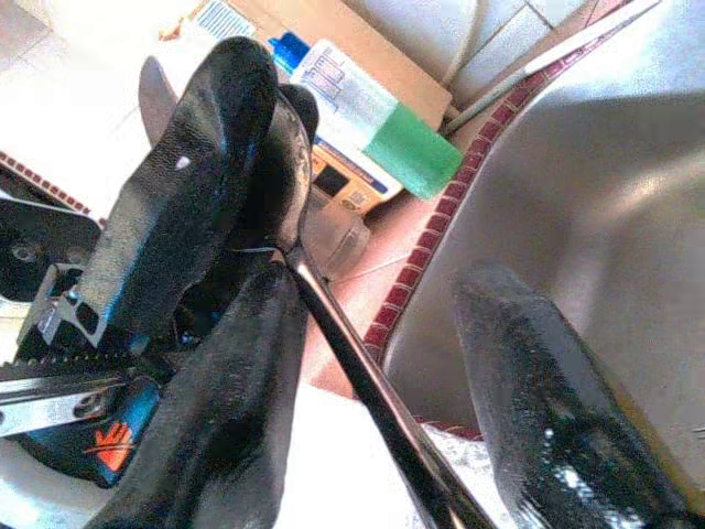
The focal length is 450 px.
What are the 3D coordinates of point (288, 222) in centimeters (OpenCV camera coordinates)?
(-1.6, -1.0, 10.8)

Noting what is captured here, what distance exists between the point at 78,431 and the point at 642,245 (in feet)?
1.318

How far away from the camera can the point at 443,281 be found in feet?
1.184

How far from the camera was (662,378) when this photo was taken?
294 millimetres

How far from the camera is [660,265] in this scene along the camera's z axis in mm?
339

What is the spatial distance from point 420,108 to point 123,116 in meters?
0.783

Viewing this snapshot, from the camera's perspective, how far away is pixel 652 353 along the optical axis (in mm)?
308

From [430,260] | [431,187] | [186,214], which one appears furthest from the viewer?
[431,187]

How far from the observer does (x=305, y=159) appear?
4.17 inches

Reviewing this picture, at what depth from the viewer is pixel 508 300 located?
7.6 centimetres

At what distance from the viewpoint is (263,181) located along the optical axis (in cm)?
10.8

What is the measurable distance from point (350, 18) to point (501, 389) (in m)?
0.498

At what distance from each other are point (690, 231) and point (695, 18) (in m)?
0.147

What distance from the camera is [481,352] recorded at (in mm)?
82

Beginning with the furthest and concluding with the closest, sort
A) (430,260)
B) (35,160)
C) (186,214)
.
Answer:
(35,160) → (430,260) → (186,214)

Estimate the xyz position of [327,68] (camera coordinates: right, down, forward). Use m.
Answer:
(-0.021, -0.167, 0.382)

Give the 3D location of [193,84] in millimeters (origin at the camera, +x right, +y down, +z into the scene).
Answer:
(-36, -41, 101)

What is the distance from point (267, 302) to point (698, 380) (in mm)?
307

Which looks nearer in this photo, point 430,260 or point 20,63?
point 430,260

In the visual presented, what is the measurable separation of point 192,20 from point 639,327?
469mm

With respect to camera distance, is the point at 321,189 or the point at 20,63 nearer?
the point at 321,189

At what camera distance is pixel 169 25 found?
0.456 meters

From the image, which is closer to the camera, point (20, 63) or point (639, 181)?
point (639, 181)
